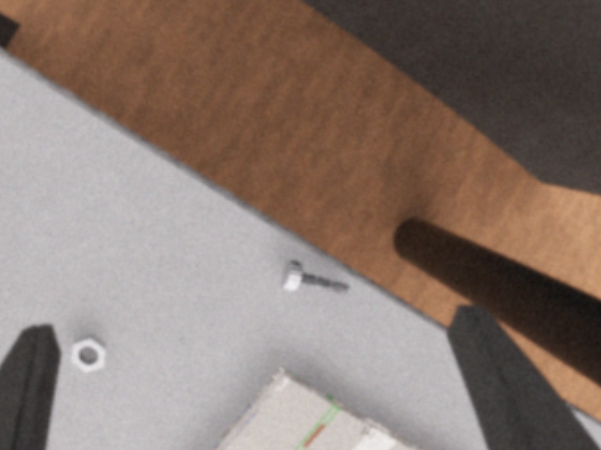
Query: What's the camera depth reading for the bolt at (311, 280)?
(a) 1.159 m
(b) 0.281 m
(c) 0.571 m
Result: b
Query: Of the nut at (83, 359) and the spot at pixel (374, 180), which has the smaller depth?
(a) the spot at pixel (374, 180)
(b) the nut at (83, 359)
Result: b
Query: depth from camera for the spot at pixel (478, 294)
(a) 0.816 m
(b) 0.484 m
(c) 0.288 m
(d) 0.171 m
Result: a
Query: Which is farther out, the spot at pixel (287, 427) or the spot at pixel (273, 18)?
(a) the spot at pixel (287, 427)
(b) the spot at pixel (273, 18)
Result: b
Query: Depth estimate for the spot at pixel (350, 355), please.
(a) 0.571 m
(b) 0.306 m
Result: b
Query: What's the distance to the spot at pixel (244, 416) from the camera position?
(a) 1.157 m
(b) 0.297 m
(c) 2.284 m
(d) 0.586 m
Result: b
